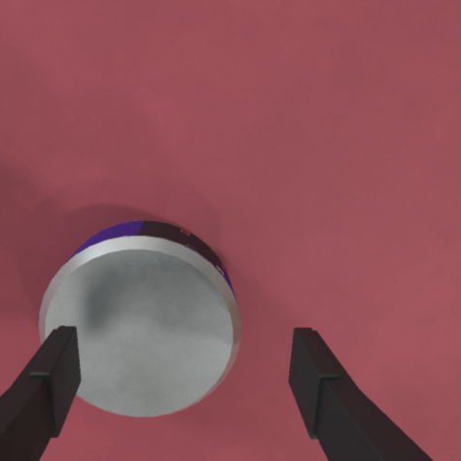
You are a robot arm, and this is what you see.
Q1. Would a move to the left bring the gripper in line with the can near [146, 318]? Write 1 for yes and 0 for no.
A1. 1

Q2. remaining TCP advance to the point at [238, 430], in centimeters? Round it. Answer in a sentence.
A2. Measured along the approach axis, the fingertips are short of the point at [238, 430] by 5 centimeters.

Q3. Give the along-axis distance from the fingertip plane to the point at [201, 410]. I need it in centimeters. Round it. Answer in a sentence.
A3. Along where the gripper points, the separation between its tips and the point at [201, 410] is 5 centimeters.

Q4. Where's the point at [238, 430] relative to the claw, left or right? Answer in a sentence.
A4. The lateral correction needed for the point at [238, 430] is to the right.

